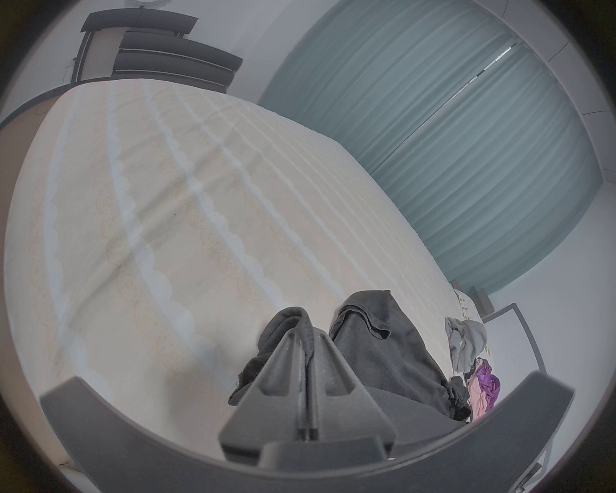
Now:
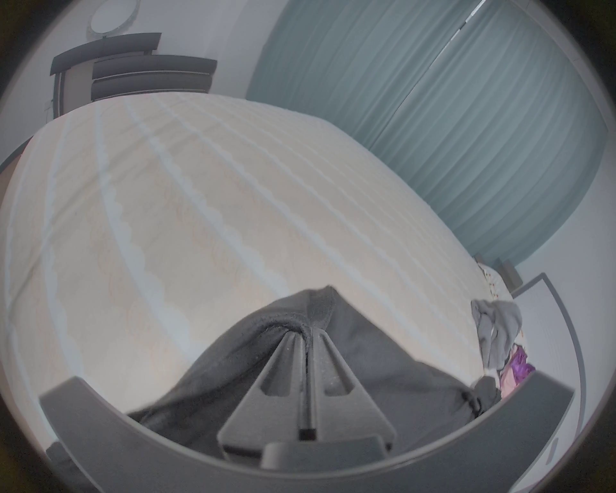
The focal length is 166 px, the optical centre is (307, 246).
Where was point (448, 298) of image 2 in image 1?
[428, 312]
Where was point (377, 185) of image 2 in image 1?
[381, 215]
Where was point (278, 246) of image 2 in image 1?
[336, 265]
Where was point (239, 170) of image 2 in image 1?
[301, 199]
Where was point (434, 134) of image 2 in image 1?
[431, 170]
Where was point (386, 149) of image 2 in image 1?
[385, 176]
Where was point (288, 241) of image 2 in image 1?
[341, 262]
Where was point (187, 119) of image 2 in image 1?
[245, 133]
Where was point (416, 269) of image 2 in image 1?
[408, 288]
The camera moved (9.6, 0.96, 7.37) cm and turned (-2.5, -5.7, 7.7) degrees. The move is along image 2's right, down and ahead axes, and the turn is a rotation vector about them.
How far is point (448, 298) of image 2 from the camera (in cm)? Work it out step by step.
In image 1: (428, 312)
Lens distortion: too large to triangulate
Estimated depth ≈ 27.5 cm
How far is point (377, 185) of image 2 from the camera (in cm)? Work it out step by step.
In image 1: (381, 215)
Lens distortion: small
Corrected for the turn = (381, 215) rotated by (2.5, 5.7, -7.7) degrees = (397, 194)
Shift in x = 397 - 377 = 20 px
Pixels from centre = 397 - 307 = 90 px
Depth = (focal length · move right - pixels from centre · move ahead) / shift = (166 · 9.6 - 90 · 7.37) / 20 = (1593.6 - 663.3) / 20 = 930.3 / 20 = 46.5 cm
